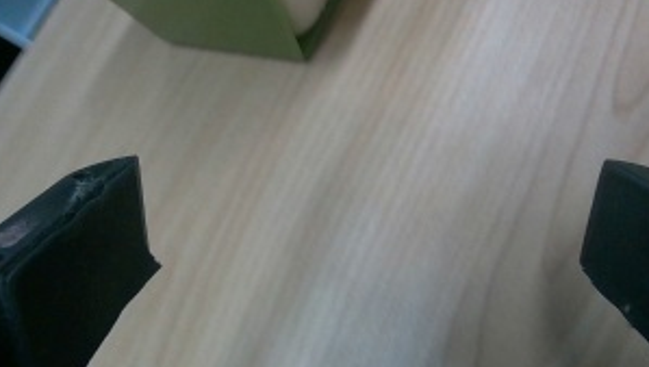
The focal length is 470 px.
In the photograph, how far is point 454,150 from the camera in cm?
15.2

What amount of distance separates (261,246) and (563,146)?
0.110 metres

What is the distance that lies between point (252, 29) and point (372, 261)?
0.110 metres

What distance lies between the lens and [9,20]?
1.510 meters

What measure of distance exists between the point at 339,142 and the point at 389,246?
48 millimetres

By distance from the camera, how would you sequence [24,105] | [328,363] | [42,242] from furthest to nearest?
1. [24,105]
2. [328,363]
3. [42,242]

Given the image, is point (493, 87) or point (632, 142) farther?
point (493, 87)

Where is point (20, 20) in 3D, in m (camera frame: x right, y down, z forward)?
(-1.017, -0.544, 1.533)

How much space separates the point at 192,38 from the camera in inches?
9.66

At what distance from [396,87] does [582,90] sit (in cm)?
6.2

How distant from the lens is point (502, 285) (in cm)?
13.0

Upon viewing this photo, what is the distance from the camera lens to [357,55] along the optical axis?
192mm

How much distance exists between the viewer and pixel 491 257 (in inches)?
5.28

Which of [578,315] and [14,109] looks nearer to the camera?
[578,315]

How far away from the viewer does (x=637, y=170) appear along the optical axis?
8.2 cm

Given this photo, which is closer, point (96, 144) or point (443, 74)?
point (443, 74)

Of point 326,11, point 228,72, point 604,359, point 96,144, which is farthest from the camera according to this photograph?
point 96,144

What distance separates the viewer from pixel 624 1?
5.49 inches

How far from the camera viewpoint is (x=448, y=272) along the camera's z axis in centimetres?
13.9

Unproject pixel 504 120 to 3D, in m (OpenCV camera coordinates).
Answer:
(0.056, -0.020, 0.146)

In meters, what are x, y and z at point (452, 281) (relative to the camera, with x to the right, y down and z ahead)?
(0.037, 0.028, 0.138)

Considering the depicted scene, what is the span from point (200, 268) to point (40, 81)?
28.3 cm

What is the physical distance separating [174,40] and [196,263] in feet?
0.450
